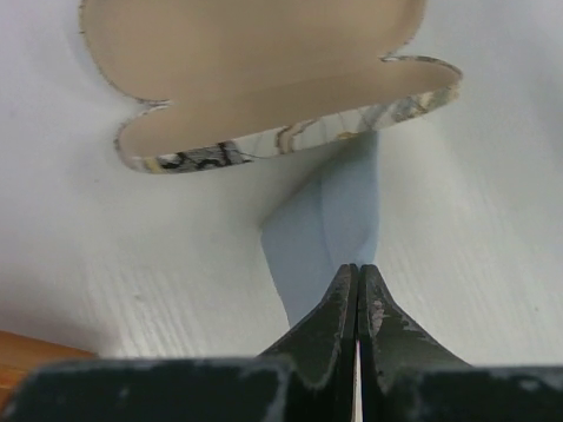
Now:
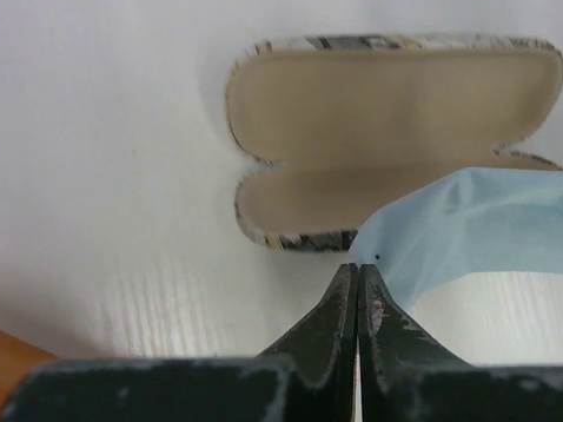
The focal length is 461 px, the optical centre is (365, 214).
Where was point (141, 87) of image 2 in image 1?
[5, 45]
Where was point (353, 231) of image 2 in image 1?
[231, 142]
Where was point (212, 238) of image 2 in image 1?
[110, 184]
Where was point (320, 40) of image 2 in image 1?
out of view
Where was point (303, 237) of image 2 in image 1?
[180, 155]
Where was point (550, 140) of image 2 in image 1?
[438, 42]
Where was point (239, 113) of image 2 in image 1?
[102, 50]
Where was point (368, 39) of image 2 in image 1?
out of view
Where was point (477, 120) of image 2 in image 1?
[356, 29]
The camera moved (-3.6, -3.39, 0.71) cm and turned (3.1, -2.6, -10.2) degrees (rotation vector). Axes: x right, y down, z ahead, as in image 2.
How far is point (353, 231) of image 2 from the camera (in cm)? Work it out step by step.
Same point in image 1: (231, 142)
Lens distortion: small
With the camera's turn undone = (231, 142) rotated by (-3.1, 2.6, 10.2) degrees = (267, 148)
Parallax in x = 267 - 353 = -86 px
Pixels from centre = 267 - 365 = -98 px
Depth = (focal length · move right - pixels from centre · move ahead) / parallax = (461 · (-3.6) - (-98) · 0.71) / (-86) = (-1659.6 - (-69.58)) / (-86) = -1590.02 / (-86) = 18.5 cm
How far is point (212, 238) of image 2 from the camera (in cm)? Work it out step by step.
Same point in image 1: (110, 184)
Lens distortion: small
With the camera's turn undone = (110, 184) rotated by (-3.1, 2.6, 10.2) degrees = (144, 168)
Parallax in y = 168 - 238 = -70 px
Pixels from centre = 168 - 214 = -46 px
Depth = (focal length · move down - pixels from centre · move ahead) / parallax = (461 · (-3.39) - (-46) · 0.71) / (-70) = (-1562.79 - (-32.66)) / (-70) = -1530.13 / (-70) = 21.9 cm
